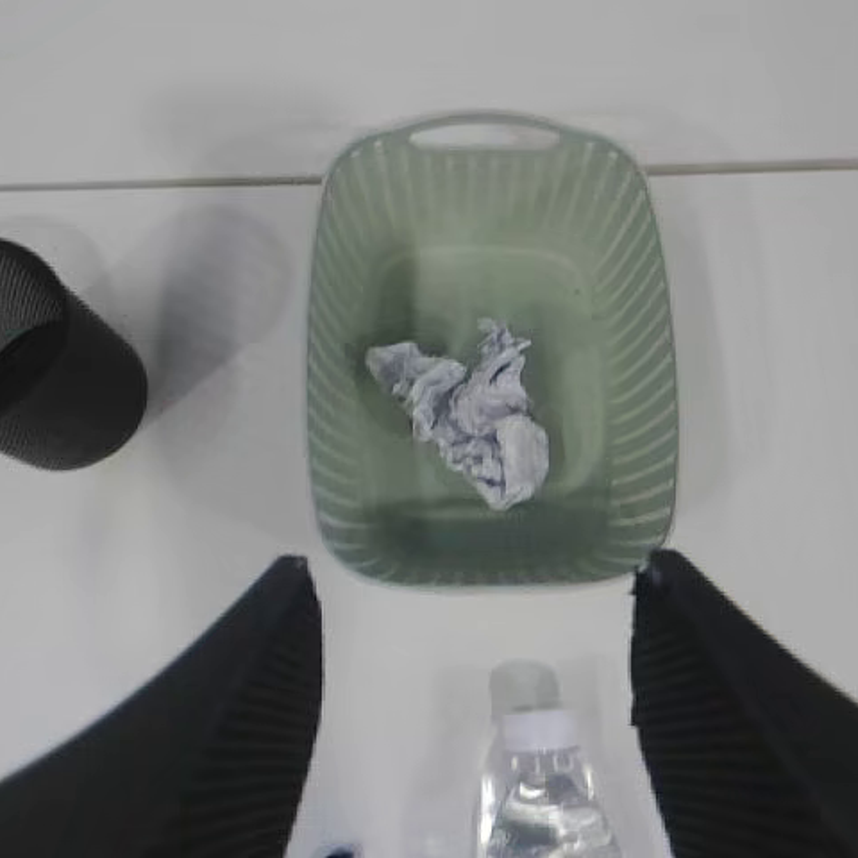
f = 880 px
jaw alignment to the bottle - 1.2 inches right and 9.4 inches down
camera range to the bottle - 14.6 inches
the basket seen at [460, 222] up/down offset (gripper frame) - 1.5 inches down
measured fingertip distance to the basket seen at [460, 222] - 14.7 inches
